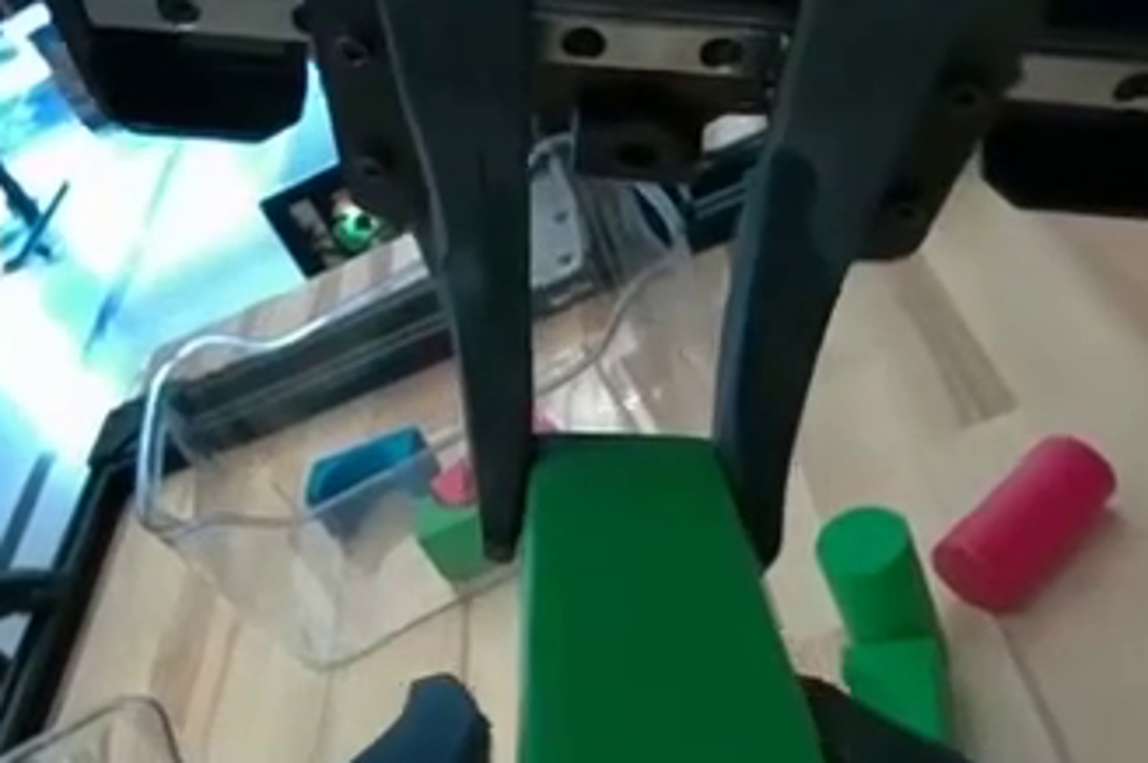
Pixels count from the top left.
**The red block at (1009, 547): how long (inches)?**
2.6 in

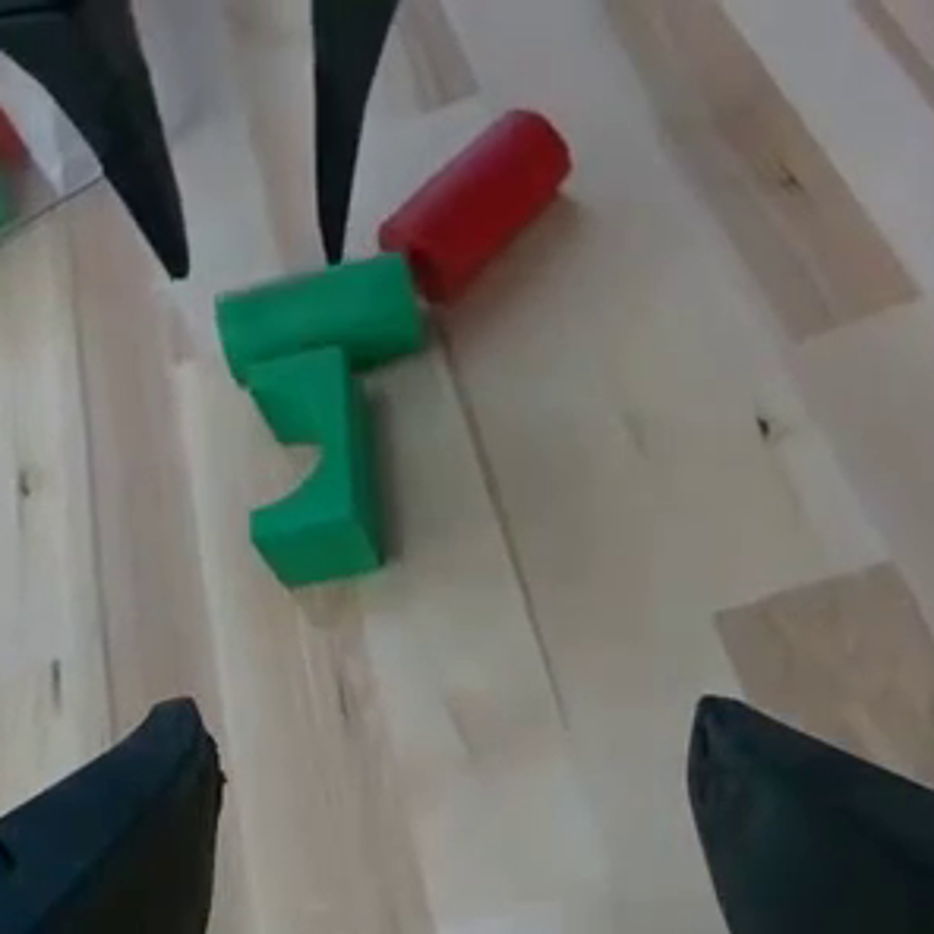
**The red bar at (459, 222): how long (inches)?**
2.6 in

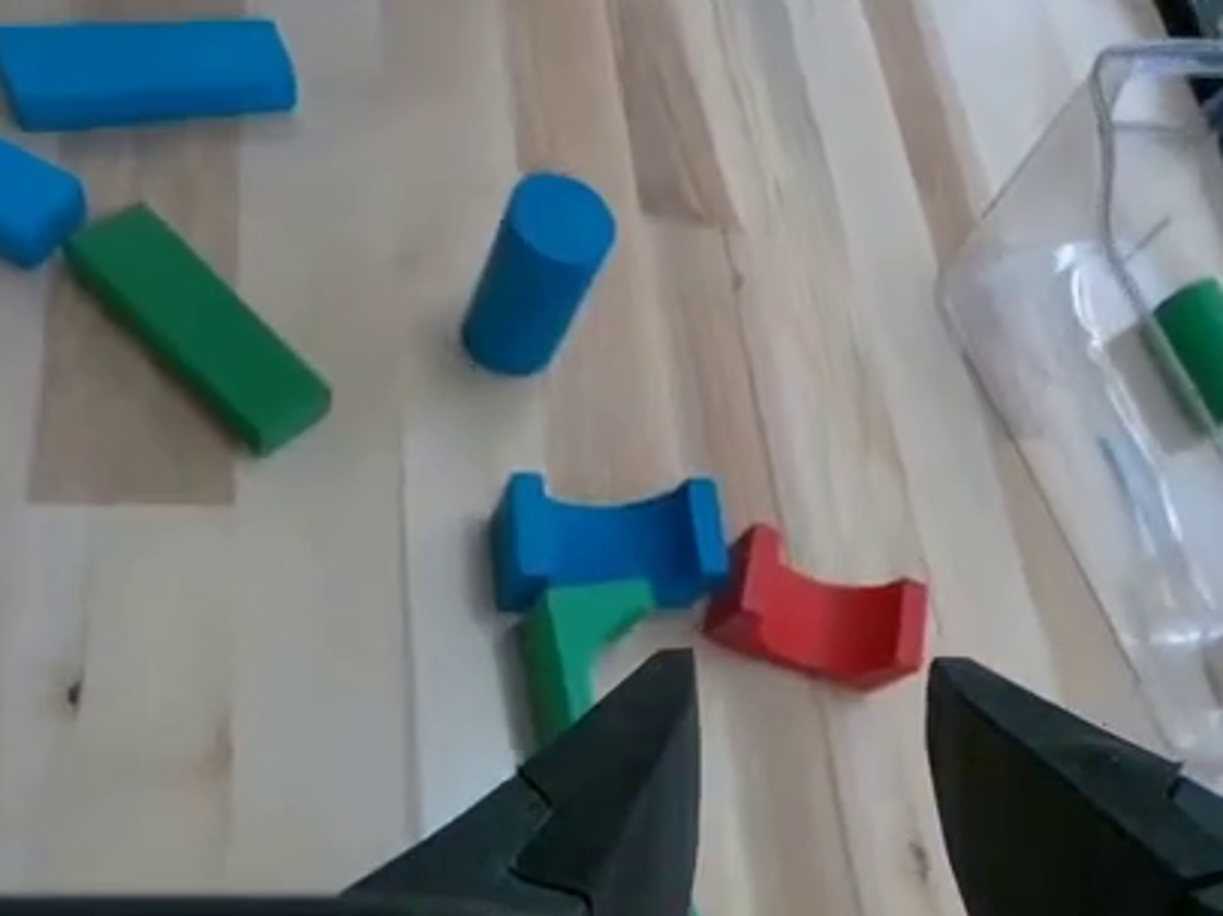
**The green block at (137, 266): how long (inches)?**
3.0 in

